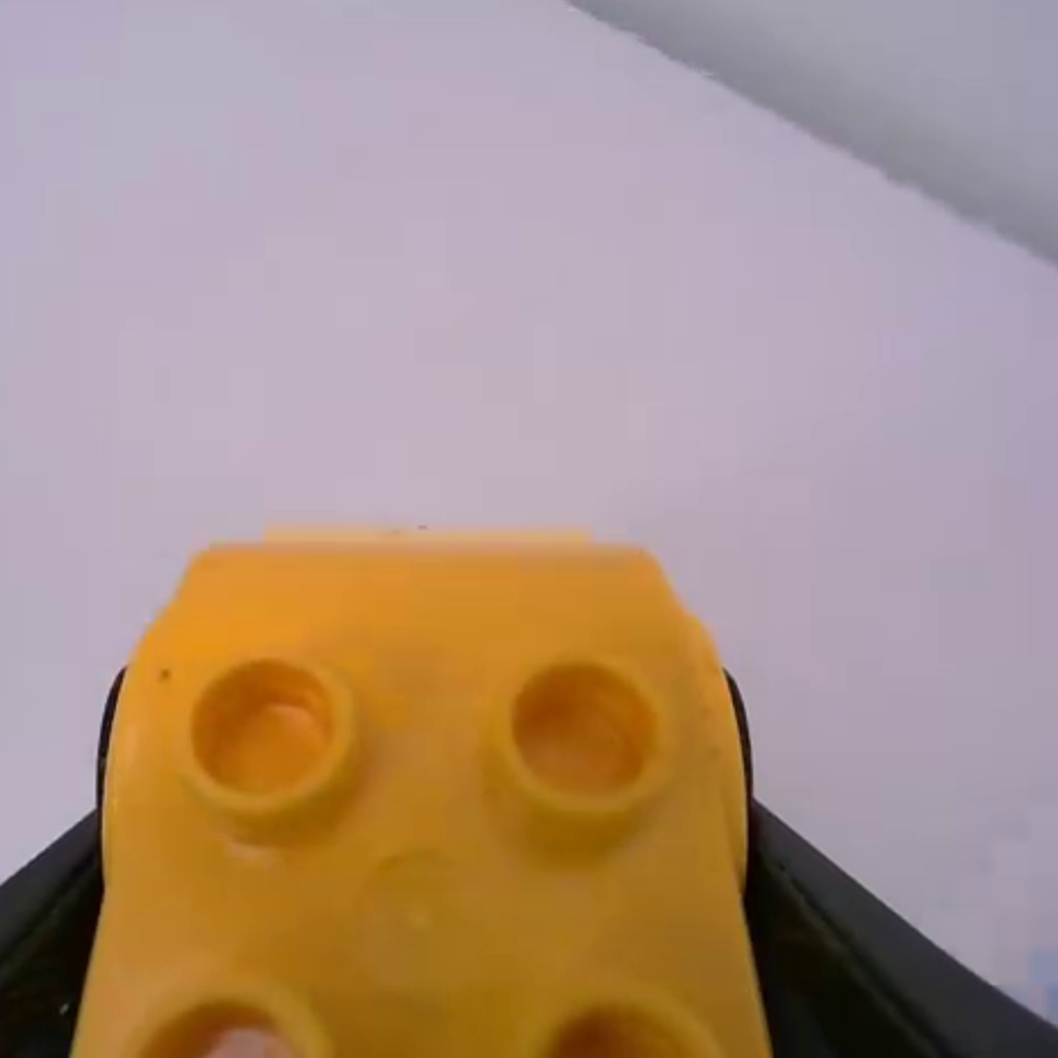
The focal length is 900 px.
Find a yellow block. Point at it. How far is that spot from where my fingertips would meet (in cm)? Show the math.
Where the fingertips would meet: at (419, 849), depth ≈ 9.5 cm
Yellow block: at (426, 813), depth ≈ 6.1 cm
Ahead = object depth - fingertip depth = 6.1 - 9.5 = -3.4 cm
Right of the fingertips ≈ 0.0 cm
Down from the fingertips ≈ -1.5 cm
Distance = √(ahead² + right² + down²) = √((-3.4)² + 0.0² + (-1.5)²) = 3.7 cm
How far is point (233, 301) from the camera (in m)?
0.246
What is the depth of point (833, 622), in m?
0.215
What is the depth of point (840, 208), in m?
0.288
